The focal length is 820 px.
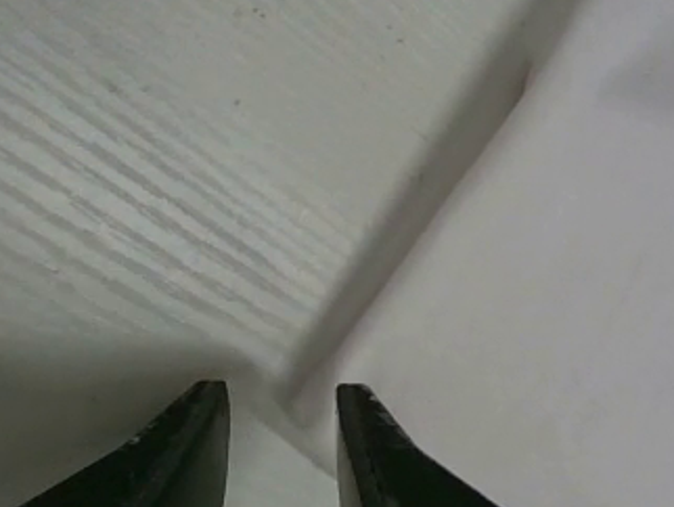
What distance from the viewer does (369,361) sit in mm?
176

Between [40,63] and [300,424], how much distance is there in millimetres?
85

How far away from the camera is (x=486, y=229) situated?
7.59 inches

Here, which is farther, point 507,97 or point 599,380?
point 599,380

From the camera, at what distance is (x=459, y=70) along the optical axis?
0.181 meters

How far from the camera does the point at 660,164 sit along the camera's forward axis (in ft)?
0.767

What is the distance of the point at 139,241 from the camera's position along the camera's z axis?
5.51 inches

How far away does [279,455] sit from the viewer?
6.43 inches

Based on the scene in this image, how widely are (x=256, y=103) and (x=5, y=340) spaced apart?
2.39 inches

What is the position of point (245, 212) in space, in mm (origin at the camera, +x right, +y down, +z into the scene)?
(-17, -7, 152)

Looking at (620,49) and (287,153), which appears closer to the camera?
(287,153)

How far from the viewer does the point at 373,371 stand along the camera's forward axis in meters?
0.176

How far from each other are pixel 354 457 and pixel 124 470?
29 mm

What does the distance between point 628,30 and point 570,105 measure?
30 millimetres

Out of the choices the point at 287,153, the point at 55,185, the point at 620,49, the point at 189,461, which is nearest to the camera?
the point at 189,461

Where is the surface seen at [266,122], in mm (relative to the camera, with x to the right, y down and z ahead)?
(-13, -24, 153)

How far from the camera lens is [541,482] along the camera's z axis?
21.9 cm

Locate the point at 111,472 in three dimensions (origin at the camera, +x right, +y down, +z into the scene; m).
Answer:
(-0.027, 0.027, 0.096)

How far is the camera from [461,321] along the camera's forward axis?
19.2 centimetres

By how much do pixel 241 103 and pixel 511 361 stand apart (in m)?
0.099

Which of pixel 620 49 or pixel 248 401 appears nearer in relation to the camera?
pixel 248 401

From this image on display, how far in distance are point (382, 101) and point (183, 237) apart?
0.170 feet

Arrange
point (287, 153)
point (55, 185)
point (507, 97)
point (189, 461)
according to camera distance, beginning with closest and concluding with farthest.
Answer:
1. point (189, 461)
2. point (55, 185)
3. point (287, 153)
4. point (507, 97)
